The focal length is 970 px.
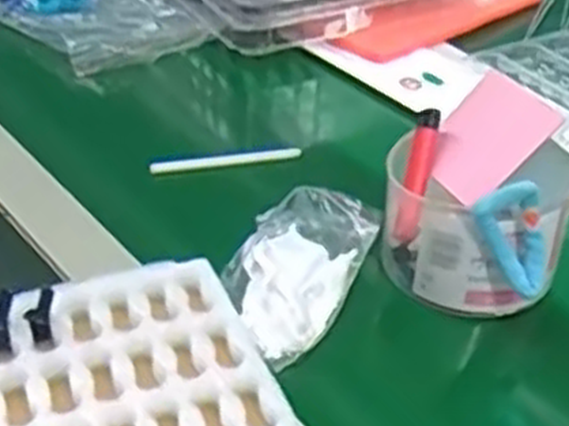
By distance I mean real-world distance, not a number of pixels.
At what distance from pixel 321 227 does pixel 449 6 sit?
37.6 centimetres

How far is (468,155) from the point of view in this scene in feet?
1.858

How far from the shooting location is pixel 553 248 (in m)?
0.554

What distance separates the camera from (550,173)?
21.28 inches

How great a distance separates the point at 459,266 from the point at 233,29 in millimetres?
342

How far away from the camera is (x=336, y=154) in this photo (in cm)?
88.0

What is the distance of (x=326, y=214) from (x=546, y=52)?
0.323m

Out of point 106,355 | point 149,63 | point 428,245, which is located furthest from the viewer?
point 149,63

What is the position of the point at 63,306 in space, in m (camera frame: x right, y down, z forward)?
(-0.115, 0.049, 0.519)

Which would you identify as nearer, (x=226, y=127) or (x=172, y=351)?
(x=172, y=351)

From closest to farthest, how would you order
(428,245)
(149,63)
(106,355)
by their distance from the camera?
1. (106,355)
2. (428,245)
3. (149,63)

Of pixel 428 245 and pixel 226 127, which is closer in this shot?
pixel 428 245

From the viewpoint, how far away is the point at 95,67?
0.788 metres

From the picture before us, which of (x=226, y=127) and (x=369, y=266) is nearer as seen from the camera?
(x=369, y=266)

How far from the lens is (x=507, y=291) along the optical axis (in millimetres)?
564

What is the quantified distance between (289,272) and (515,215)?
0.431 ft

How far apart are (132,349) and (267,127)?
0.368 m

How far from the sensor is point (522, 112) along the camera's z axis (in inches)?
21.65

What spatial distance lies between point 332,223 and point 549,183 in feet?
0.437

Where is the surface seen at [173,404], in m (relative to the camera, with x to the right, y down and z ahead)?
(-0.053, 0.092, 0.468)

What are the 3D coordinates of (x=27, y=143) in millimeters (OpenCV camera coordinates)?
(-229, -62, 891)

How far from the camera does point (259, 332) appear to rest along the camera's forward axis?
20.91 inches

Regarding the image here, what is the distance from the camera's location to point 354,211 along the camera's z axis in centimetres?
58.5
